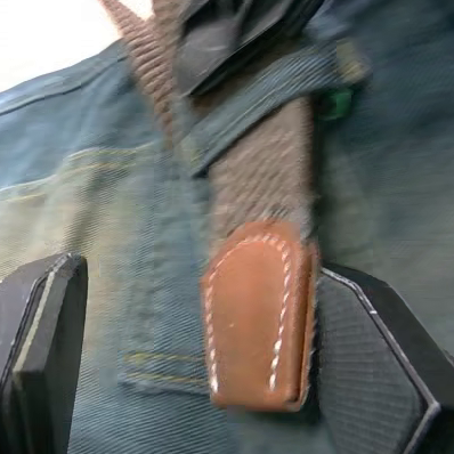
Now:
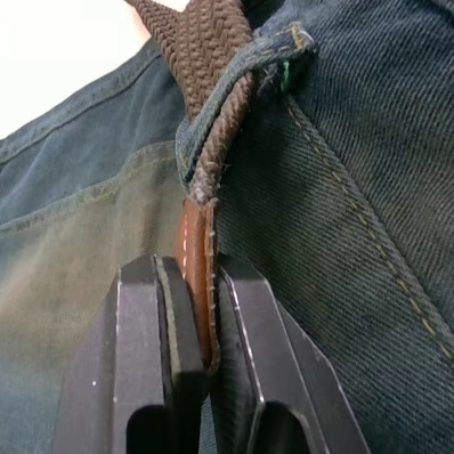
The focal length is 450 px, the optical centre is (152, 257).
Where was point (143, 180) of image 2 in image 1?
[76, 185]
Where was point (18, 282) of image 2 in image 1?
out of view
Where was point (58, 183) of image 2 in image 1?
out of view
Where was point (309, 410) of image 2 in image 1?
on the gripper
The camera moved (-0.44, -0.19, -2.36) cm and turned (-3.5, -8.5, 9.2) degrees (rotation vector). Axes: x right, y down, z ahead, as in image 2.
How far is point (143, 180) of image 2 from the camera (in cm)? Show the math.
Same point in image 1: (76, 185)
Lens distortion: small
With the camera's turn undone = (76, 185) rotated by (3.5, 8.5, -9.2) degrees = (130, 166)
Disparity in y = 166 - 180 = -14 px
Pixels from centre = 166 - 257 = -91 px
Depth = (focal length * move down - pixels from centre * move ahead) / disparity = (450 * (-0.19) - (-91) * (-2.36)) / (-14) = (-85.5 - 214.76) / (-14) = -300.26 / (-14) = 21.4 cm
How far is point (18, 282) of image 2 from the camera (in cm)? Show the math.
Same point in image 1: out of view, so can't triangulate
Estimated depth ≈ 26.5 cm
